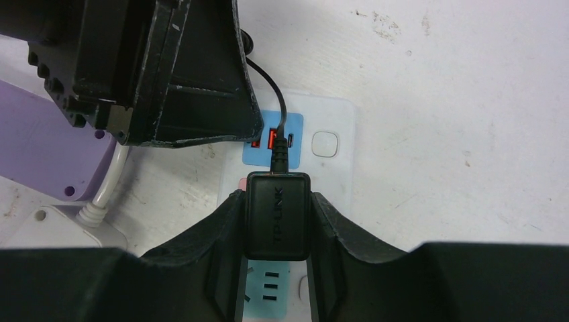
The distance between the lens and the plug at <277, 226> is 111 millimetres.
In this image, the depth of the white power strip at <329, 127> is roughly 167 millimetres.
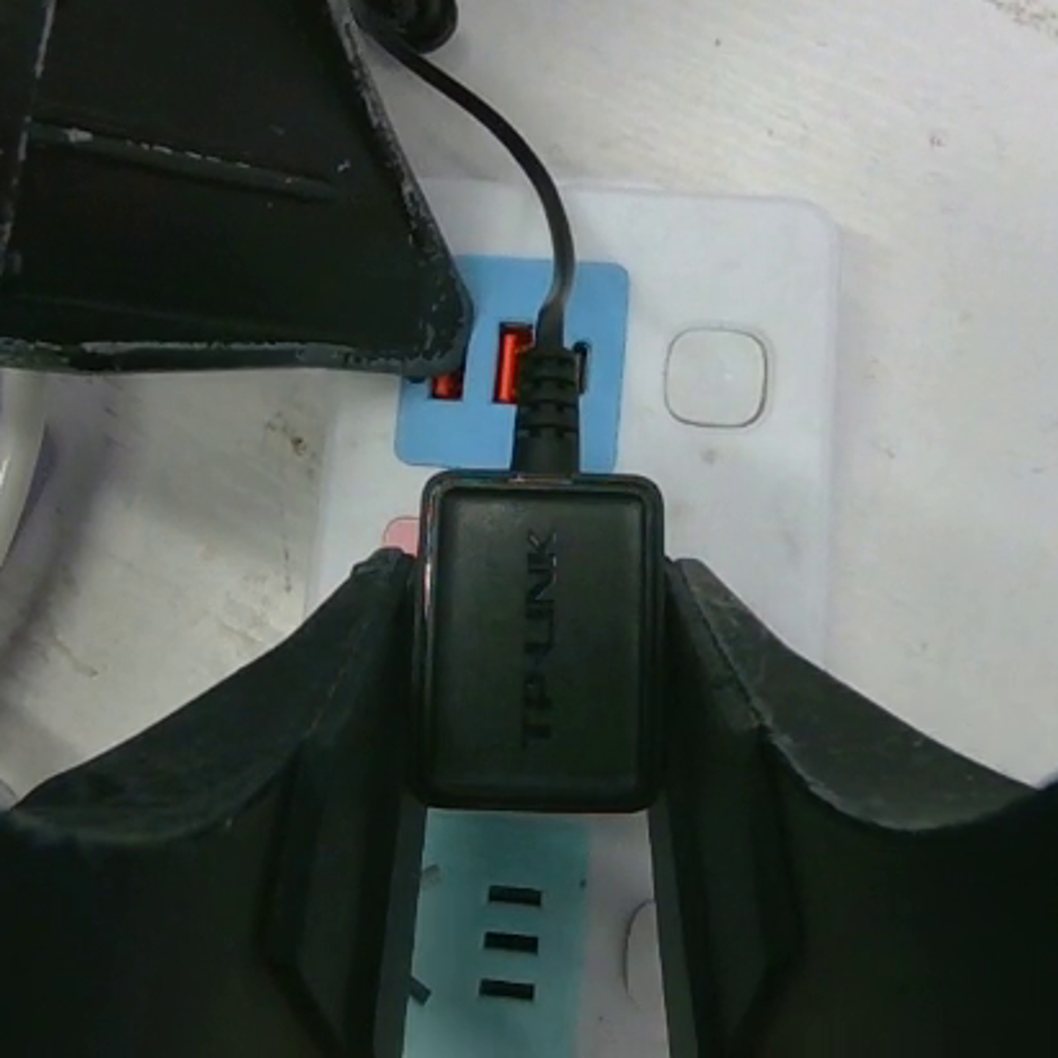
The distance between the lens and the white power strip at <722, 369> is 166 millimetres.
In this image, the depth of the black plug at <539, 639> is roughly 116 millimetres.
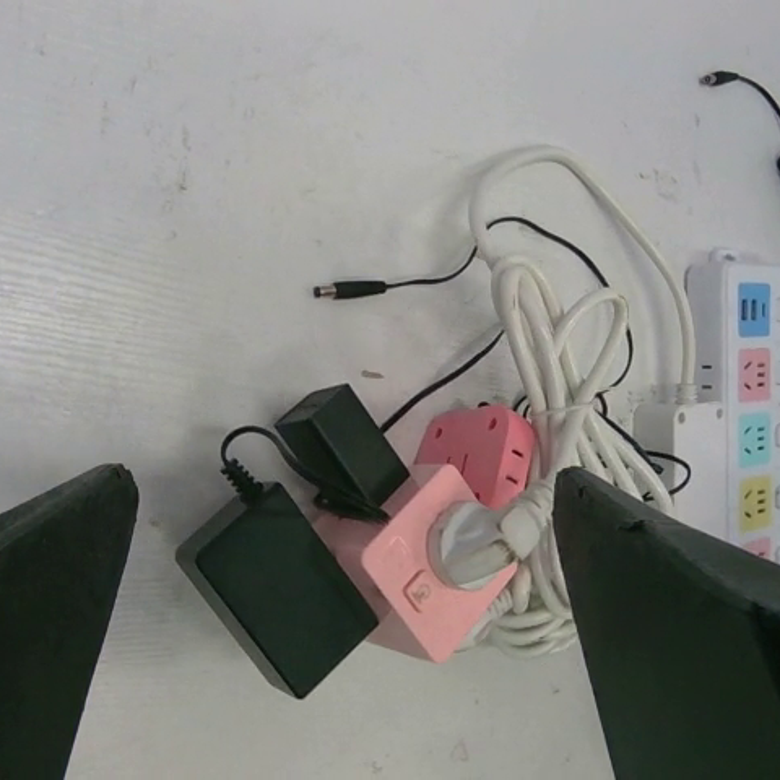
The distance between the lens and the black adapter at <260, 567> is 261 millimetres.
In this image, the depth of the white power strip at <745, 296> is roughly 442 millimetres.
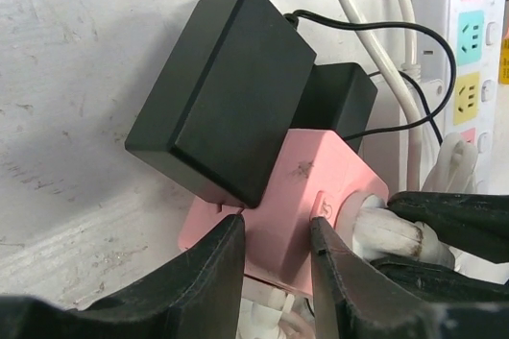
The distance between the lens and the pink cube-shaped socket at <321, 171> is 152 millimetres.
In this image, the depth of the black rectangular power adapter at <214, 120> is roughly 137 millimetres.
